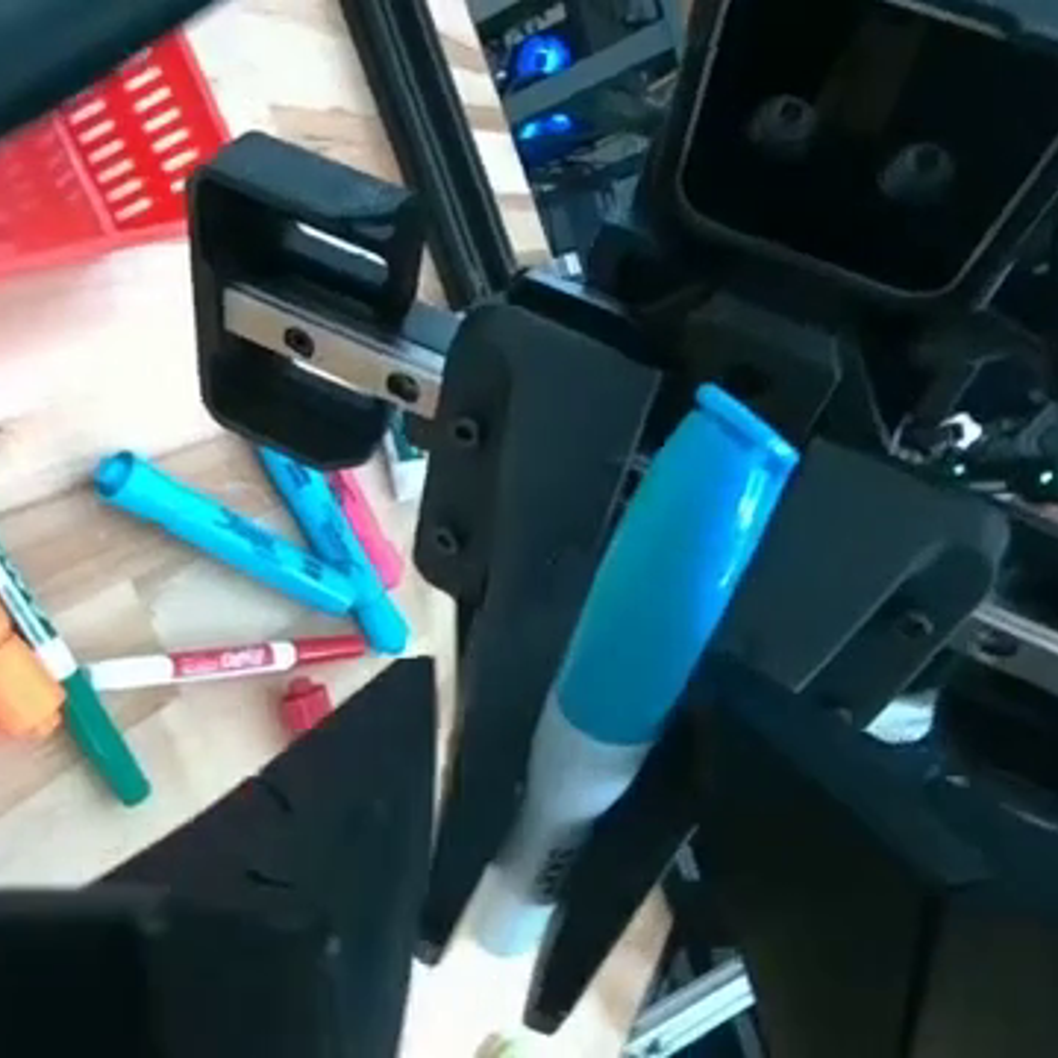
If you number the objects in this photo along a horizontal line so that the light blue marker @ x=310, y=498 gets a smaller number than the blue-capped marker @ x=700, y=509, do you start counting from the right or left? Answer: Left
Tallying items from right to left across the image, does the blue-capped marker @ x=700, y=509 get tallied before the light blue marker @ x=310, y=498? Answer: Yes
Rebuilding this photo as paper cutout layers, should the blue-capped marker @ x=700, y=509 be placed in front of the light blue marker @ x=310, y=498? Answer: Yes
